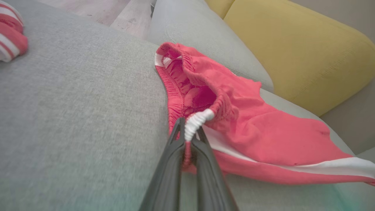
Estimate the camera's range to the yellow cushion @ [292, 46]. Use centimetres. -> It's about 67.4 centimetres away.
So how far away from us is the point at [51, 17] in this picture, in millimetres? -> Roughly 198 millimetres from the viewpoint.
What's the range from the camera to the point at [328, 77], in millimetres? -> 549 millimetres, roughly.
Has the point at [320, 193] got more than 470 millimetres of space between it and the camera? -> No.
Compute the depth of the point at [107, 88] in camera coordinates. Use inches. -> Around 5.9 inches.
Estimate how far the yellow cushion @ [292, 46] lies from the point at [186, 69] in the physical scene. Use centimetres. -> I get 76.9 centimetres.
